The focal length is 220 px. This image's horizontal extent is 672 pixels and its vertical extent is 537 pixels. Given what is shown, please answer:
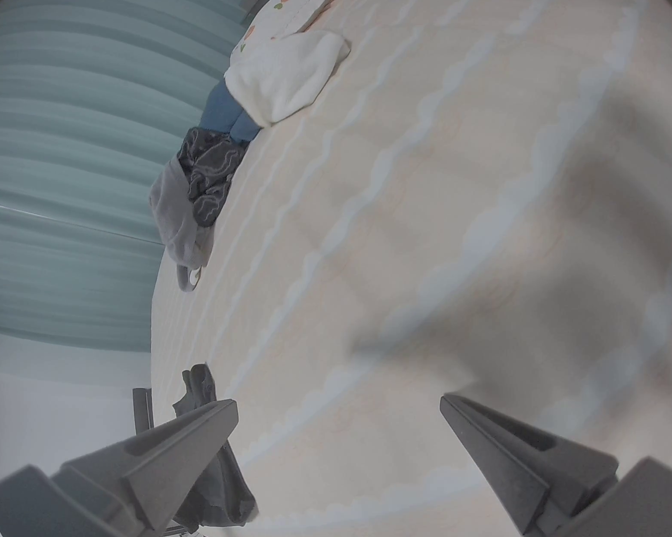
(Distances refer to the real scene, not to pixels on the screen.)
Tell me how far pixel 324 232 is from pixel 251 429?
0.659 ft

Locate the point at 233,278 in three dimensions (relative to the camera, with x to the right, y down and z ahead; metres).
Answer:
(-0.127, 0.011, 0.264)

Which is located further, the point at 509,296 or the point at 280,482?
the point at 280,482

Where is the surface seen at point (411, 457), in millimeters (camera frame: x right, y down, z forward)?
(37, 90, 82)

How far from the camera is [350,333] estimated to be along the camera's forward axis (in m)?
0.127

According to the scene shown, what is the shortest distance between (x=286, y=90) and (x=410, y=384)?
0.314 metres

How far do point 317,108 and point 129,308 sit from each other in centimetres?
245.9

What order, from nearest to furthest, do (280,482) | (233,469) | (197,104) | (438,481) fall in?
1. (438,481)
2. (280,482)
3. (233,469)
4. (197,104)

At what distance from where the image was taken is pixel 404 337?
0.104 m

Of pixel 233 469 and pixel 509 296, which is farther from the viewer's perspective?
pixel 233 469

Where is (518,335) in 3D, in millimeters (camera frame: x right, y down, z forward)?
(71, 24, 69)

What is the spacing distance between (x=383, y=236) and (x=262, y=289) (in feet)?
0.435

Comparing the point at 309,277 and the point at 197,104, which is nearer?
the point at 309,277

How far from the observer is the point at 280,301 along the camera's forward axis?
0.184 meters

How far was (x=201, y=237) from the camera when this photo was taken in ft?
1.232

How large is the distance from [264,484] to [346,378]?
0.161 metres

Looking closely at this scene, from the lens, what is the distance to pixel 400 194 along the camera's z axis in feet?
0.409

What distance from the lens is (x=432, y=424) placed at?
8.2 centimetres

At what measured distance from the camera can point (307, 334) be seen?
0.502ft

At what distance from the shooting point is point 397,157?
5.16 inches

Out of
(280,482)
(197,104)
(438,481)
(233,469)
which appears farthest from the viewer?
(197,104)

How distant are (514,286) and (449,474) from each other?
0.284ft

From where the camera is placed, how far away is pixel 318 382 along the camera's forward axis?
5.32 inches
